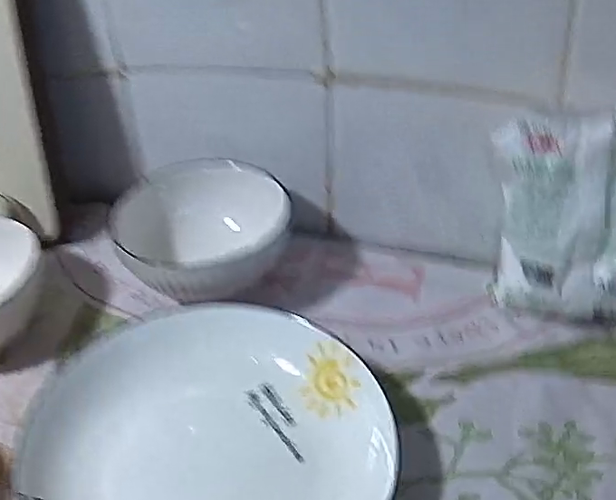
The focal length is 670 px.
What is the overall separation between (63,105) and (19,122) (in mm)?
52

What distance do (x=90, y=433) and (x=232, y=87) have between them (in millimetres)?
248

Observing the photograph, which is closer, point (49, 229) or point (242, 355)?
point (242, 355)

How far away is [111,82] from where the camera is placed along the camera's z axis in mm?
476

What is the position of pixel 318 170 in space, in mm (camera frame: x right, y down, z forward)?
(8, -57, 481)

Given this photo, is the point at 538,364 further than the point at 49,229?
No

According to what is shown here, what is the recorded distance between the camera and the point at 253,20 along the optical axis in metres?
0.420

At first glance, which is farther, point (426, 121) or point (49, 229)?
point (49, 229)

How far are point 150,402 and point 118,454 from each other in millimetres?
36

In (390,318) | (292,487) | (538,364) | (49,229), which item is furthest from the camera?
(49,229)

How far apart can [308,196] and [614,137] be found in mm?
224

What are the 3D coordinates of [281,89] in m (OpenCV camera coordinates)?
(-0.015, -0.109, 0.449)

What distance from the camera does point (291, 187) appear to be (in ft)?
1.626

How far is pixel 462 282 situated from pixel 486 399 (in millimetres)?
106

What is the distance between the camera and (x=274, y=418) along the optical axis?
0.363 meters

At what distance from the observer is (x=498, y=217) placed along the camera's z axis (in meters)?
0.459

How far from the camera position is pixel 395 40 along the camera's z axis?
40.4cm

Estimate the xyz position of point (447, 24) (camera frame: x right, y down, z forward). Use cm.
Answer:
(8.7, -13.8, 39.0)

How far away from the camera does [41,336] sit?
0.434 meters

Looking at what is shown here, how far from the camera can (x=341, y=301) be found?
17.80 inches

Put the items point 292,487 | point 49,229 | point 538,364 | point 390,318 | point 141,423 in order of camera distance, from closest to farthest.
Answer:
1. point 292,487
2. point 141,423
3. point 538,364
4. point 390,318
5. point 49,229

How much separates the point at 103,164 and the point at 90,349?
0.658ft

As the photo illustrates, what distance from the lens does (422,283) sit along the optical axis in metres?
0.469
